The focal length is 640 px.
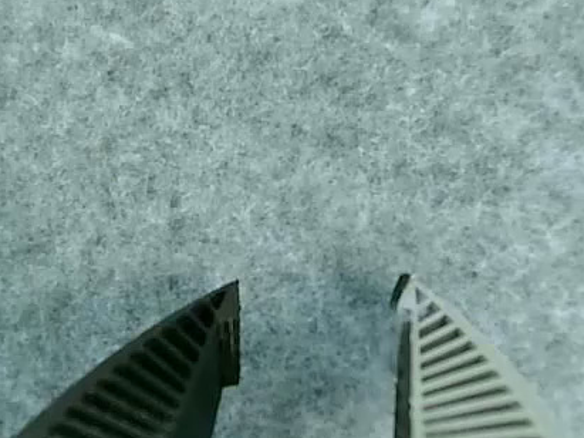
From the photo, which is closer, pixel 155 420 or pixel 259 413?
pixel 155 420

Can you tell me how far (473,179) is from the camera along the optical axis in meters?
0.127

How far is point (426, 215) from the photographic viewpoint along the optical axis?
128 millimetres

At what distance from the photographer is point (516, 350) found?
125 millimetres

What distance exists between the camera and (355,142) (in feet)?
0.427

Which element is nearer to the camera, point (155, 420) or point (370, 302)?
point (155, 420)

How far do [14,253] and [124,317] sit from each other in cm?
2.9

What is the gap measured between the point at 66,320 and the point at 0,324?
0.015 m

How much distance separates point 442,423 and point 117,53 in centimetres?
9.9

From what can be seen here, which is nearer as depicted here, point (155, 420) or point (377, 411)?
point (155, 420)

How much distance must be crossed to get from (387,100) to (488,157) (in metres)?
0.023

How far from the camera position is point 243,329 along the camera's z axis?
130 millimetres

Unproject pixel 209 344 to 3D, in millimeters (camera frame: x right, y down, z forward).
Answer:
(-14, 22, 110)

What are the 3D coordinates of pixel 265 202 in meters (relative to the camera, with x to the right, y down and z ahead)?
(-0.006, -0.003, 0.132)

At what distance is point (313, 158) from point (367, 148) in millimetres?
11

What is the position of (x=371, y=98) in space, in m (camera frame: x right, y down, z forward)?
(0.016, -0.024, 0.130)

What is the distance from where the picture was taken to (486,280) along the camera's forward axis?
0.126 metres

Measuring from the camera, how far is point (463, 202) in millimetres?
127

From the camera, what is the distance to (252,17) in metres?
0.134

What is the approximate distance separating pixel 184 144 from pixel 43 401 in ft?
0.206

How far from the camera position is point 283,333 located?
0.428ft
